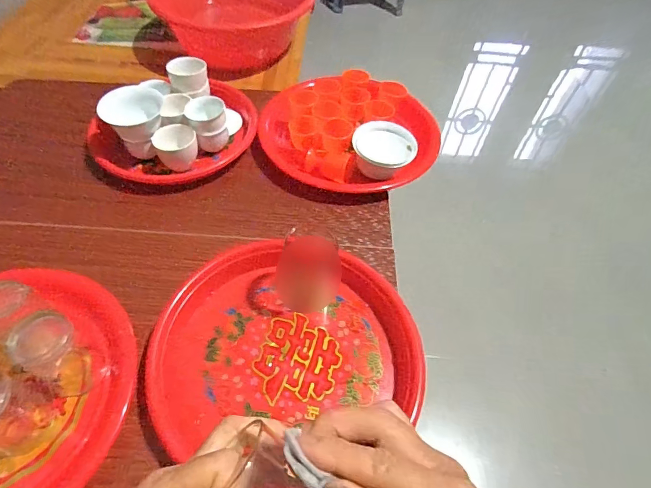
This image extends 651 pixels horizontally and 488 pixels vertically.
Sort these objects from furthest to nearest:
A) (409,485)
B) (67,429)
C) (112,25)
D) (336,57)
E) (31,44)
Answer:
(336,57) > (112,25) > (31,44) > (67,429) > (409,485)

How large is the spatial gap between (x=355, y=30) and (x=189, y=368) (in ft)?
7.42

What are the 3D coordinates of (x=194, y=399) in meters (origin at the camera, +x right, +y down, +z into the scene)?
(-0.123, 0.146, 0.363)

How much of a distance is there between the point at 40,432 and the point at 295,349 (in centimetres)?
24.3

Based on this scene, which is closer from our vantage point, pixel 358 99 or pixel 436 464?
pixel 436 464

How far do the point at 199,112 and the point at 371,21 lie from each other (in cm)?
199.8

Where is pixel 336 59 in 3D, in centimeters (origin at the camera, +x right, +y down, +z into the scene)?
(6.1, -105.7, 229.3)

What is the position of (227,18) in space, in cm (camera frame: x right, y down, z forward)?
(-20.4, -46.8, 81.0)

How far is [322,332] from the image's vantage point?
0.42 meters

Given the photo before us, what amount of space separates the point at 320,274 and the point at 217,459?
10.37 inches

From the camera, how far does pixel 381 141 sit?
533 mm

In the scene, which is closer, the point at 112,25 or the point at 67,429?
the point at 67,429

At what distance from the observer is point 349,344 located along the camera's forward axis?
0.41 metres

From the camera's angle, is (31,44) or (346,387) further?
(31,44)

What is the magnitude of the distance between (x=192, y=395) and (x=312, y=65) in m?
2.22

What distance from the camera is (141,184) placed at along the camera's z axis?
0.54 metres

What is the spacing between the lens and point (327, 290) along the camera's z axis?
1.456ft

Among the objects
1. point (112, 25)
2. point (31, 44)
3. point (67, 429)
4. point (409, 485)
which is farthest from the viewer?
point (112, 25)

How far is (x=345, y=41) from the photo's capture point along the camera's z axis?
223.8 centimetres

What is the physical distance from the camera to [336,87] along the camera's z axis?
592mm

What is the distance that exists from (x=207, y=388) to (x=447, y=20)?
255.9 centimetres

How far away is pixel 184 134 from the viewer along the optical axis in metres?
0.54

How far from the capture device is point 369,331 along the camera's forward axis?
1.389 ft
